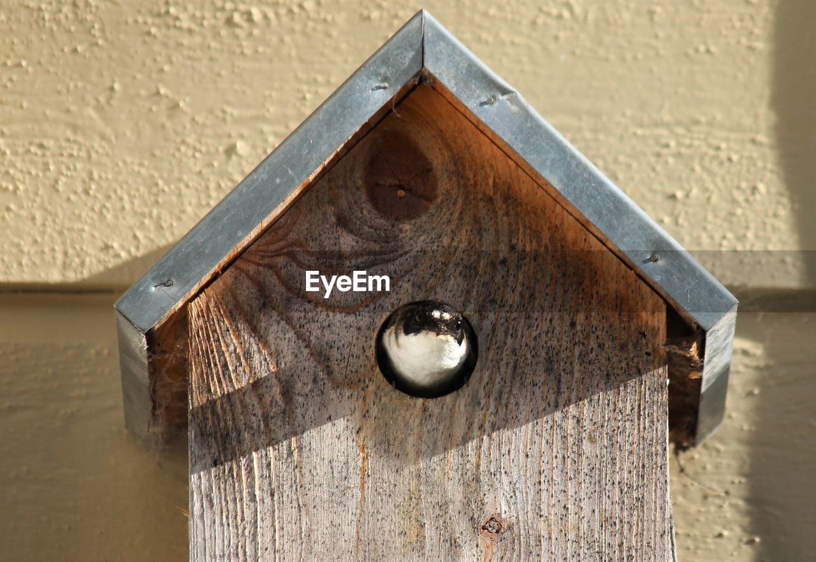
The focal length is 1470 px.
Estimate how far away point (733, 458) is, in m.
0.577
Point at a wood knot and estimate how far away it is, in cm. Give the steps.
Pixel: (399, 178)
Opposite edges: (387, 134), (410, 219)
Size in the image = sqrt((410 - 387)**2 + (219 - 134)**2) = 88 px
True size ~ 2.9 cm
Depth = focal length * true size / size in the image = 1470 * 2.9 / 88 = 48.4 cm
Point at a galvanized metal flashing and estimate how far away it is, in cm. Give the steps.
Pixel: (340, 128)
Opposite edges: (120, 299), (653, 221)
Size in the image = sqrt((653 - 120)**2 + (299 - 221)**2) = 539 px
True size ~ 16.5 cm
Depth = focal length * true size / size in the image = 1470 * 16.5 / 539 = 45.0 cm
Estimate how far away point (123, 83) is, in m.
0.609
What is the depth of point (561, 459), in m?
0.460
